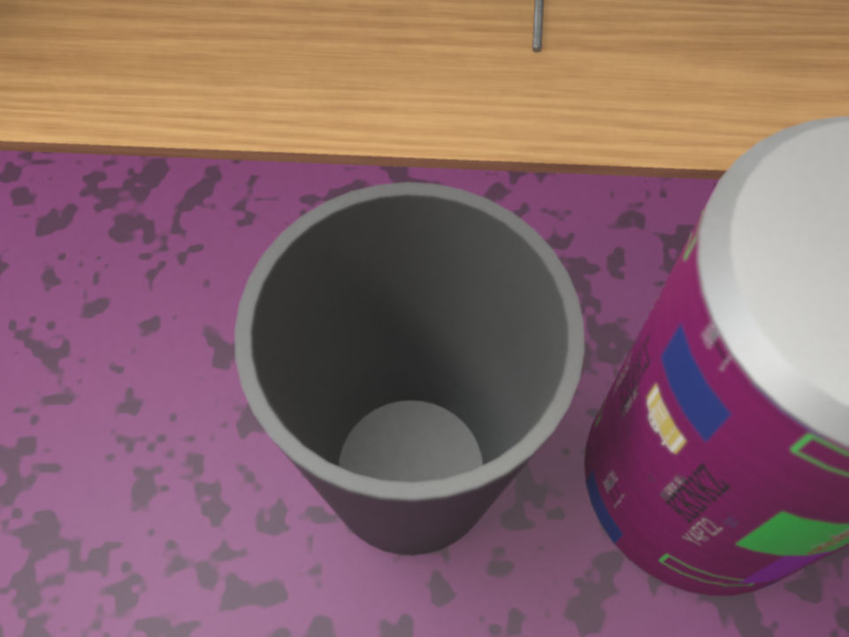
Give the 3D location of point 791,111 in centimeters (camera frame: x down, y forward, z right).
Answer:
(-6.9, 30.9, 12.4)

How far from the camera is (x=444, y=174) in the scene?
11.90 inches

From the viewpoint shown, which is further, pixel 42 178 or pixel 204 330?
pixel 42 178

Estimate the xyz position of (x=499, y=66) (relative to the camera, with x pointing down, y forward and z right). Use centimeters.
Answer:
(-8.7, 31.6, 2.6)

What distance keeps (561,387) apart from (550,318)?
0.021 metres

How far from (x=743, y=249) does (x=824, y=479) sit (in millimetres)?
40

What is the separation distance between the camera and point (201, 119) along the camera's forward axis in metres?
0.304

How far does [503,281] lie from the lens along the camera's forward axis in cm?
19.7

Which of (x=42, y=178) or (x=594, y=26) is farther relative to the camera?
(x=594, y=26)

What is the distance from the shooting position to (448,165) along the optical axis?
0.990 feet

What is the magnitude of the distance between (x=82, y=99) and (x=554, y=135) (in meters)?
0.158

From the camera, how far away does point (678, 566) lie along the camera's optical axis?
0.224 meters

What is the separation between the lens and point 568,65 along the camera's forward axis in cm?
31.6

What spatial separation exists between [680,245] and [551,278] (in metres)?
0.127

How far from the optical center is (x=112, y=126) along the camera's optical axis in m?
0.303

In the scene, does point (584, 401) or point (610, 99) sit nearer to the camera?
point (584, 401)

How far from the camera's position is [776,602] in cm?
24.3

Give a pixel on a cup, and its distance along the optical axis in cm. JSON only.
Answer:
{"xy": [409, 356], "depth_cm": 24.1}
